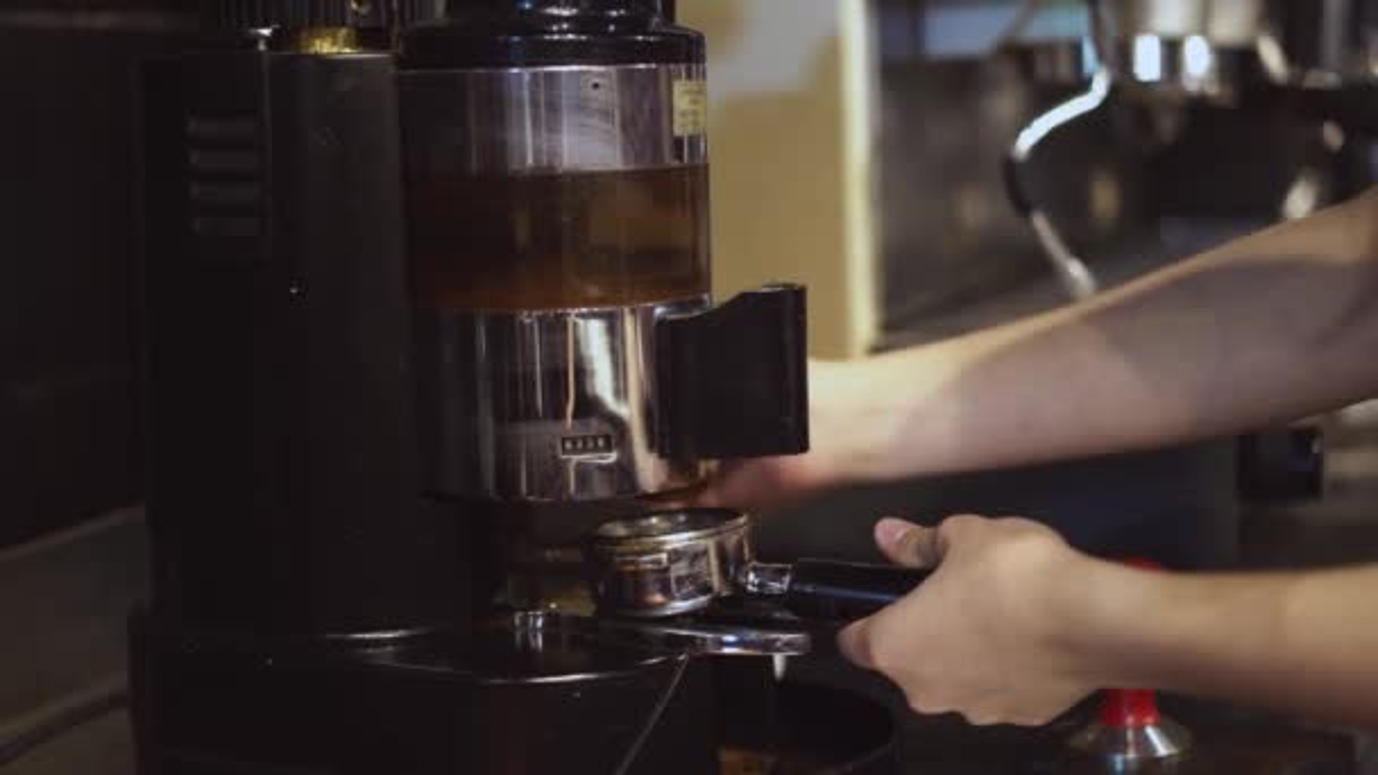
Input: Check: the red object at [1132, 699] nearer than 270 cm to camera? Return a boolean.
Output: true
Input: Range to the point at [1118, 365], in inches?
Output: 62.6 in.
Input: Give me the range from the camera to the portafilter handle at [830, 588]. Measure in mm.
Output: Maybe 1331 mm.
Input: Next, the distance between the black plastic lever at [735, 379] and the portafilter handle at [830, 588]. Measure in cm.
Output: I'd say 9.8 cm.
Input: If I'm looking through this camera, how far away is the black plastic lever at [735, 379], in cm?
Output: I'd estimate 133.9 cm.
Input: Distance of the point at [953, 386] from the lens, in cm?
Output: Around 160.7 cm.
